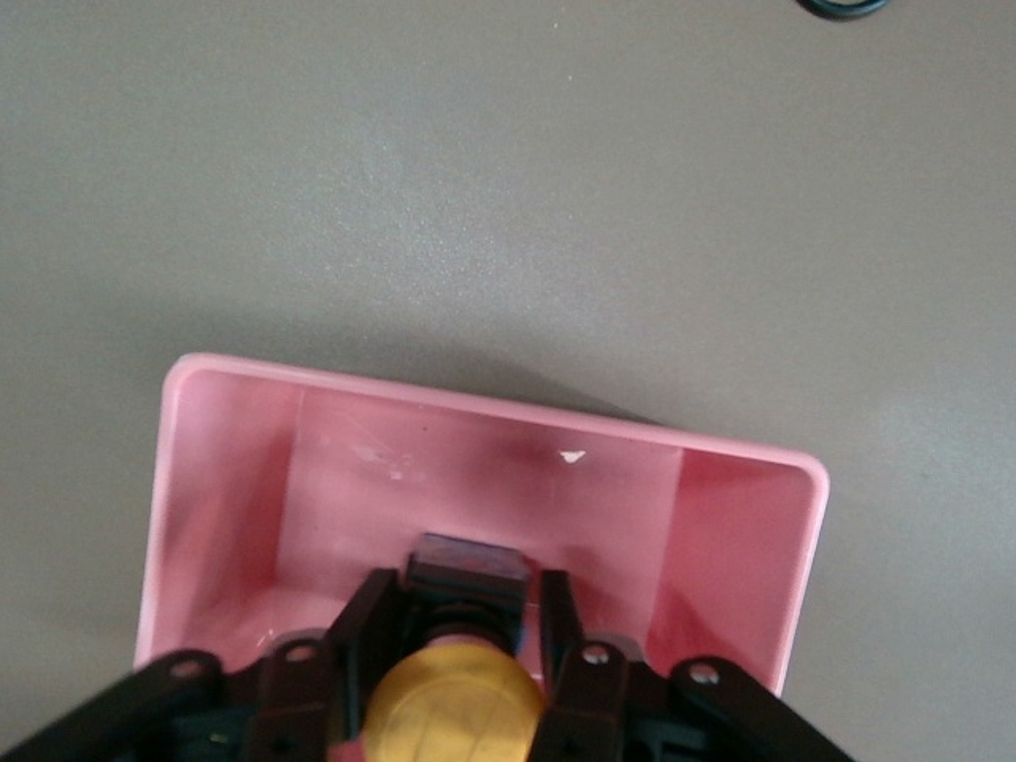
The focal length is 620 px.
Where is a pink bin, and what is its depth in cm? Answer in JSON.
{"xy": [302, 480], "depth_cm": 19.8}
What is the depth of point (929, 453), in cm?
21.0
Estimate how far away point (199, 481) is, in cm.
13.8
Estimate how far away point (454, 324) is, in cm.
19.7
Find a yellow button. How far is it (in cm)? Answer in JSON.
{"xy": [456, 702], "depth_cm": 12.0}
